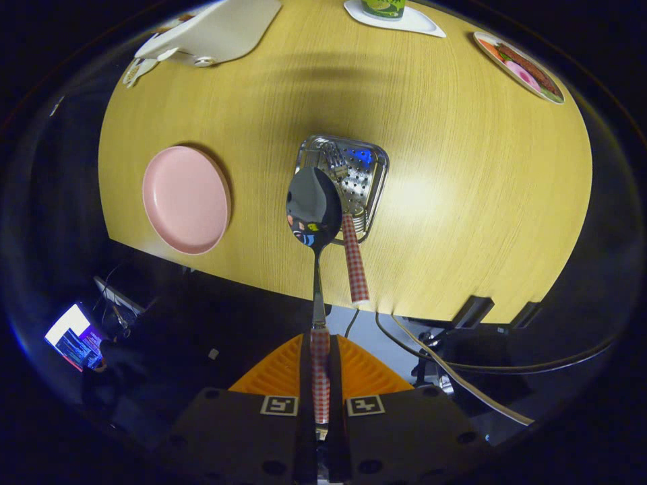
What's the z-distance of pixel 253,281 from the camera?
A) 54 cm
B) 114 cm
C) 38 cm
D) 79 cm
C) 38 cm
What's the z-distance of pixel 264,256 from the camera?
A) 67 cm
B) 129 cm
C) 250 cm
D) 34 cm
D) 34 cm
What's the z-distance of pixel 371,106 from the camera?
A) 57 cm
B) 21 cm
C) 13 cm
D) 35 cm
B) 21 cm
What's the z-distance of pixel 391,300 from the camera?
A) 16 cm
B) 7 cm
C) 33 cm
C) 33 cm
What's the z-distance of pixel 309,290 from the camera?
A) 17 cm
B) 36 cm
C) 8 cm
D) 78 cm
B) 36 cm
